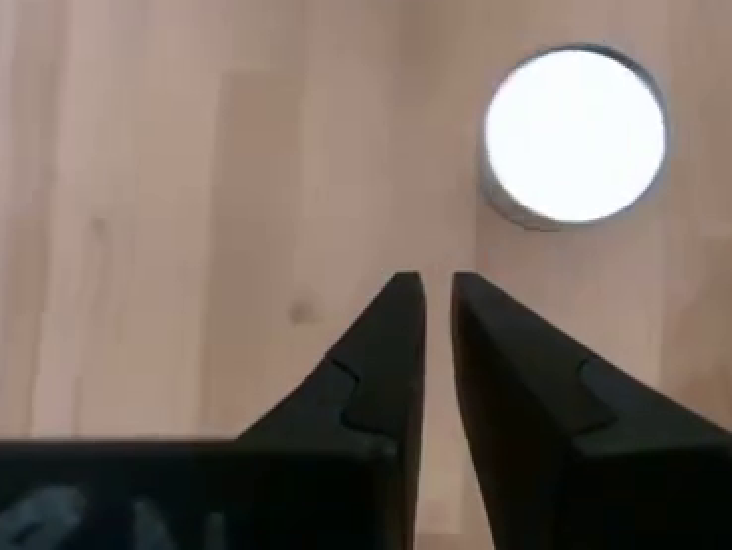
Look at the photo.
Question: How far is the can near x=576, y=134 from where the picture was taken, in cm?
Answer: 23.1 cm

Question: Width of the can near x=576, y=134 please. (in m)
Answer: 0.066 m

